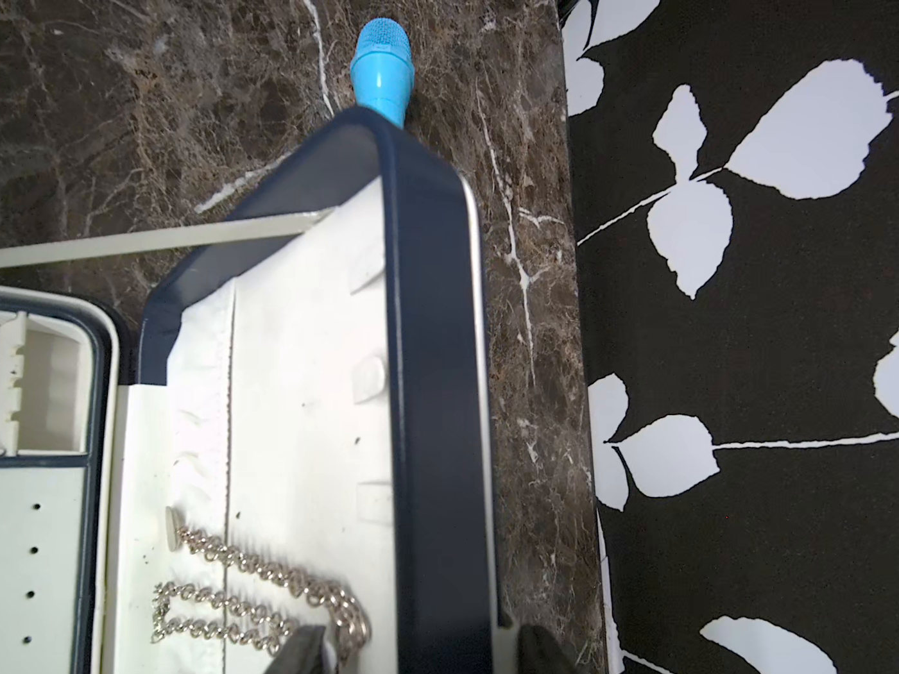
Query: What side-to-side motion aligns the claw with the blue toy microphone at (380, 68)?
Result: left by 2.9 cm
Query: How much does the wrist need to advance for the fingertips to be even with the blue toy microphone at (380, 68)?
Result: 32.2 cm
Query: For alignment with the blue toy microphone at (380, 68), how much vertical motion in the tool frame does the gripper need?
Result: up by 14.8 cm
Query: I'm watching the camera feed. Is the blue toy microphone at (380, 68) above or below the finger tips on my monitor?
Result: above
